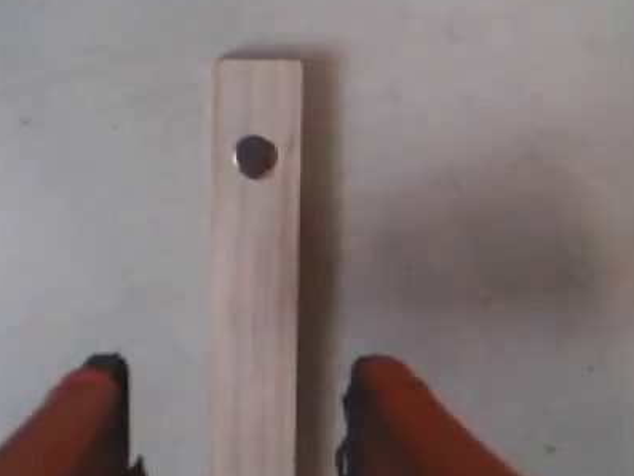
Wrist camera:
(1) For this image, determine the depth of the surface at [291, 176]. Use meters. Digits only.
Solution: 0.145
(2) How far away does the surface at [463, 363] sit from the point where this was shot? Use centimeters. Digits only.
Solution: 16.0
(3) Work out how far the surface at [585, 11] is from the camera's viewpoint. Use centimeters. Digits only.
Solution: 14.3
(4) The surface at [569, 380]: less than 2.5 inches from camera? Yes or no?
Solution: No
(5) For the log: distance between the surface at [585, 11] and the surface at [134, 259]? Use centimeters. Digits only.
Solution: 9.6
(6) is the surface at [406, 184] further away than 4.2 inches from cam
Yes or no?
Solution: Yes
